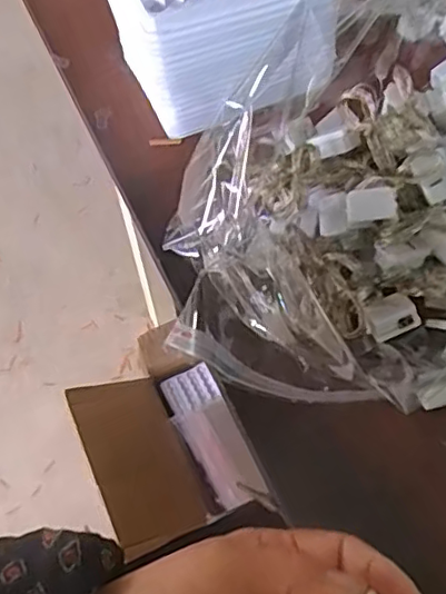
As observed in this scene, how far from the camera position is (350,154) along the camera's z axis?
375 millimetres

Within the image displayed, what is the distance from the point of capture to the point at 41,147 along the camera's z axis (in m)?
1.358

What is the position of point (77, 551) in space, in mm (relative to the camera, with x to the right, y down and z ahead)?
(-61, 106, 276)

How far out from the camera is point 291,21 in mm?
413

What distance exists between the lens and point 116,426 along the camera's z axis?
86.5 centimetres

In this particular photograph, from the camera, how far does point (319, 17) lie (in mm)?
418

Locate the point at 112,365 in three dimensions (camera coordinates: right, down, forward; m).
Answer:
(-0.193, 0.120, 1.155)

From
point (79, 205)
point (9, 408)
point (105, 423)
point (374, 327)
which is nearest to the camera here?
point (374, 327)

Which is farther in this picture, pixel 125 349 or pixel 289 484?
pixel 125 349

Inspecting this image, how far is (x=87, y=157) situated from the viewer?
4.416 ft

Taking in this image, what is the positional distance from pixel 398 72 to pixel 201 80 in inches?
4.99

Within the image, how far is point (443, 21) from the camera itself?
0.496 m

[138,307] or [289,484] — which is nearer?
[289,484]

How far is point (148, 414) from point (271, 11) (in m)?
0.616

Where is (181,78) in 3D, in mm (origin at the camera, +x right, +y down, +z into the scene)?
(-26, -140, 414)

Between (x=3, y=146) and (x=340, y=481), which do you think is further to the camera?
(x=3, y=146)

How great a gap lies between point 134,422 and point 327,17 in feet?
1.995

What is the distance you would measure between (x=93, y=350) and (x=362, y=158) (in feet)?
2.817

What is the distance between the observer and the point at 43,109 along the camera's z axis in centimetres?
139.5

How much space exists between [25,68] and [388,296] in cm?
133.9

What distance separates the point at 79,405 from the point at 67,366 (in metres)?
0.307

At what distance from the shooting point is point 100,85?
487 millimetres

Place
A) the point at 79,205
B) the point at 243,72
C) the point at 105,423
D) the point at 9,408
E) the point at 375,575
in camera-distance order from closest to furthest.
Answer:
the point at 375,575 → the point at 243,72 → the point at 105,423 → the point at 9,408 → the point at 79,205
